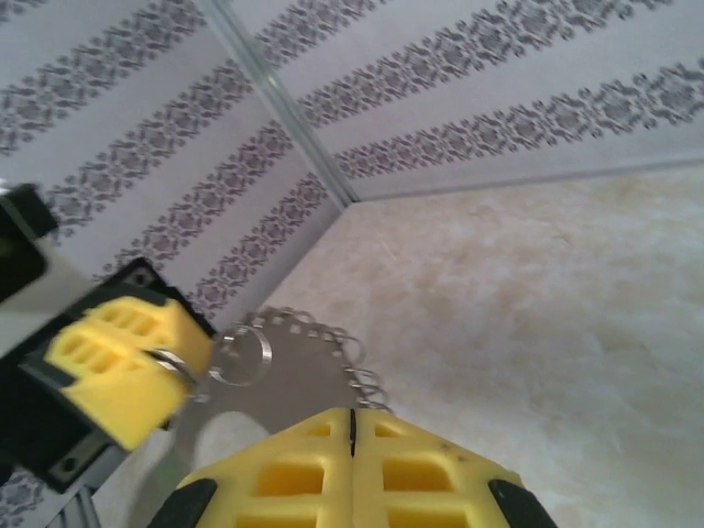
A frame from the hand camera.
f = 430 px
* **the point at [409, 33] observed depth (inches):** 24.2
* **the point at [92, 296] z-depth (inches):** 7.8
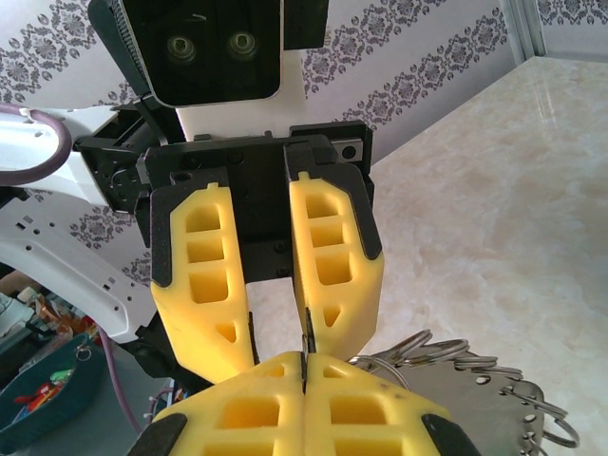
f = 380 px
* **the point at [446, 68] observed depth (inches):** 28.6
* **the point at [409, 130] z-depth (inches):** 30.4
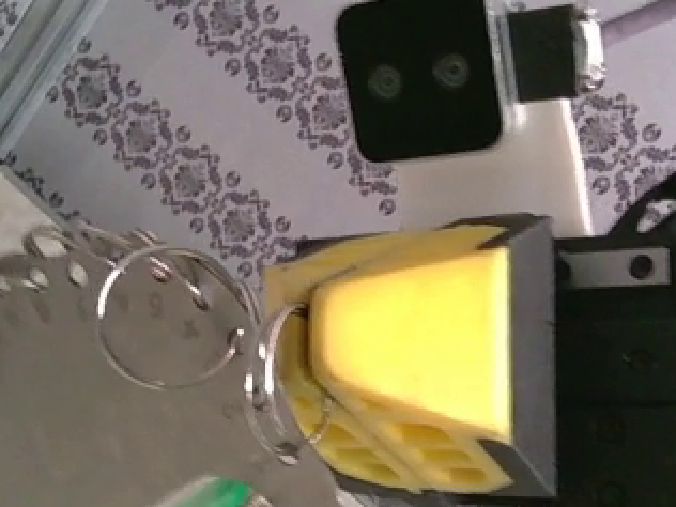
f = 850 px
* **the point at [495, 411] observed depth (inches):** 5.5
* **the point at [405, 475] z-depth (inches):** 6.5
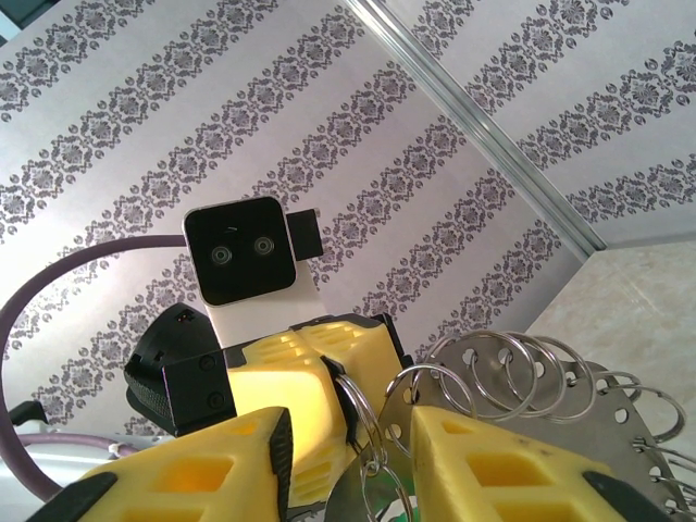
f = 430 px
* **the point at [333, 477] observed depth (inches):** 4.7
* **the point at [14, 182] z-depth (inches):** 26.6
